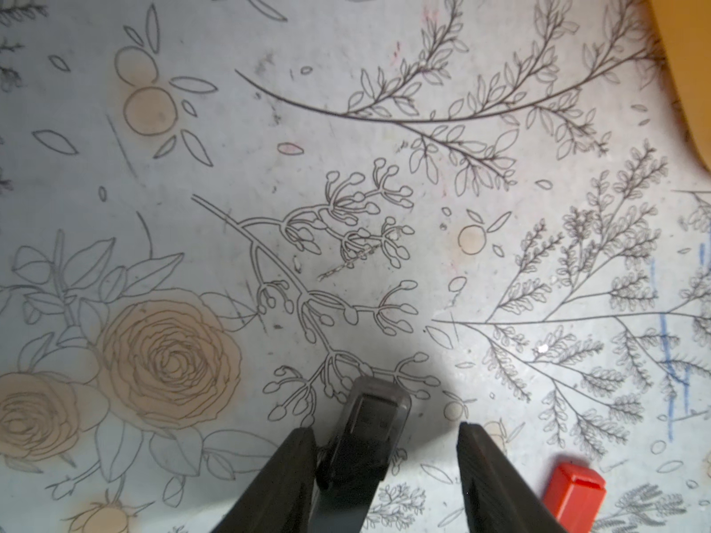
Operator: Find the distance between the surface at (105,75) and the camera. I need it in cm. Digits only.
Robot: 8
Operator: From where this photo was taken, how far away is the surface at (191,379)? I need it in cm. Digits only.
Robot: 9
Operator: Can you estimate how far the surface at (350,131) is from the surface at (61,217)? I need it in cm. Digits only.
Robot: 8
Operator: Camera-to-surface at (61,217) range? I need it in cm. Digits only.
Robot: 8
Operator: Tell me how far into the scene the surface at (350,131) sits, measured from the camera. I need it in cm. Digits only.
Robot: 8
